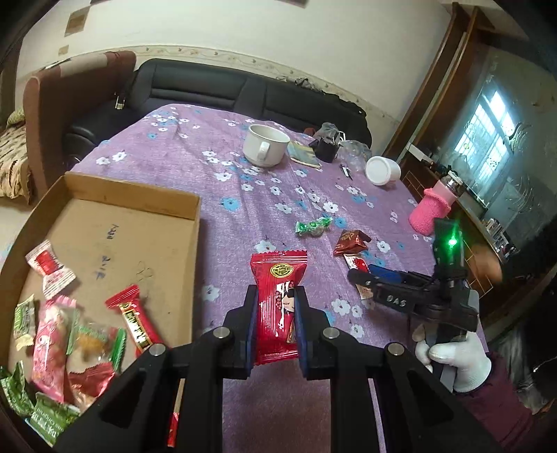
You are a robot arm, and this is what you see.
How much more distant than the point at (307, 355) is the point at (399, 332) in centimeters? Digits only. 16.7
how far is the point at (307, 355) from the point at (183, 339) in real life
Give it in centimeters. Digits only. 10.7
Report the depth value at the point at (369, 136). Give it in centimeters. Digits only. 144.7
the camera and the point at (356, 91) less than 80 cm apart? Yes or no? No
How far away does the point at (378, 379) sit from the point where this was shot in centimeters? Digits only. 6.1
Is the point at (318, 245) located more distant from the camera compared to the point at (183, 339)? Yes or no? Yes
